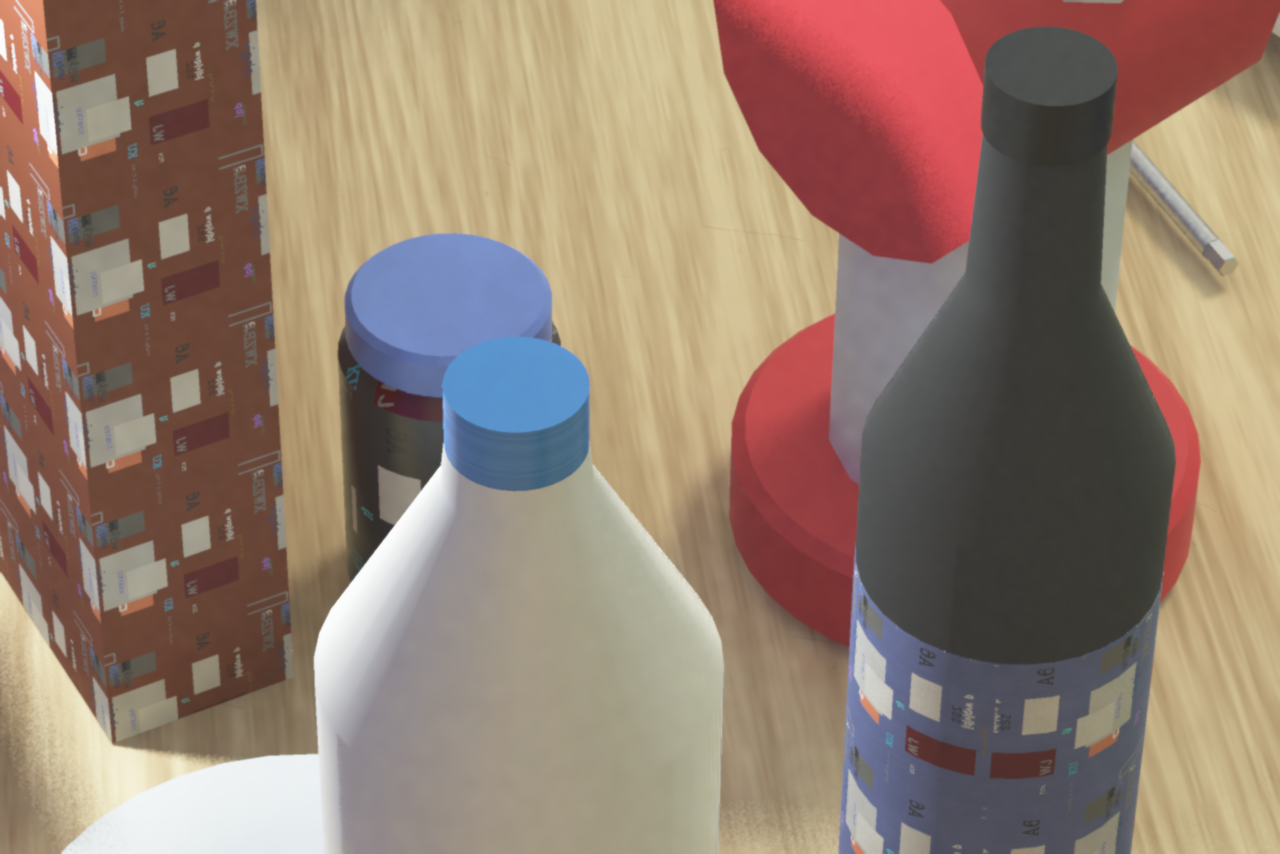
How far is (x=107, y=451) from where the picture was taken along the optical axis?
48.16 inches

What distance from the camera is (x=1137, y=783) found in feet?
3.84

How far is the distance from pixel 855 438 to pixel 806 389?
45mm

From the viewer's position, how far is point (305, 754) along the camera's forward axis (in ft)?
4.23

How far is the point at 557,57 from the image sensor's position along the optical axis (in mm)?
1538

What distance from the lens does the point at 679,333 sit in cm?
143.0

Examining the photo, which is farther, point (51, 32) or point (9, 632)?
point (9, 632)

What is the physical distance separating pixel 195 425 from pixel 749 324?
0.25m

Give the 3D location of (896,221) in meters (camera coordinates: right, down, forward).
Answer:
(0.068, -0.055, 1.224)

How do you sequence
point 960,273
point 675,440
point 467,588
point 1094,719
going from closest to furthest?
point 467,588 → point 1094,719 → point 960,273 → point 675,440

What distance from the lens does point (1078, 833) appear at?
3.776 ft

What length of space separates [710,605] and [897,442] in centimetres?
25.3

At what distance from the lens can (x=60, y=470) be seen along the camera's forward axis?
1248 mm

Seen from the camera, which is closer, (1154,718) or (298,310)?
(1154,718)

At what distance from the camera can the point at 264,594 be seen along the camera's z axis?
1.29 m

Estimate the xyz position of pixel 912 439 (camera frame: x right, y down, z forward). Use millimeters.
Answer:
(65, 3, 1088)

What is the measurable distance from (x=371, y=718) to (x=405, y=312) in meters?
0.32
